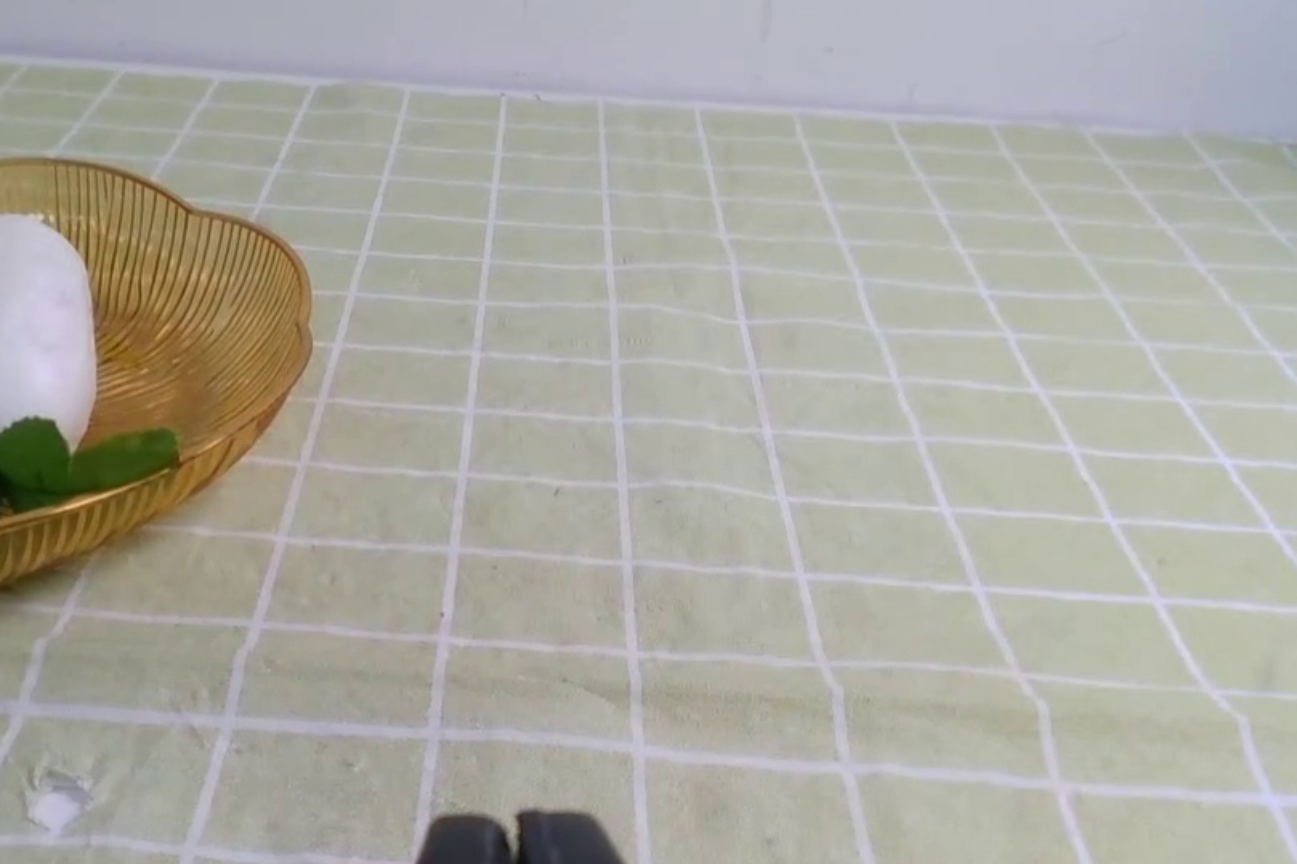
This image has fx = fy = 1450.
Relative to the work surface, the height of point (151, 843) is 0.0 inches.
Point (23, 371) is 1.6 inches above the work surface.
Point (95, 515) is 1.2 inches above the work surface.
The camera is 9.1 inches above the work surface.
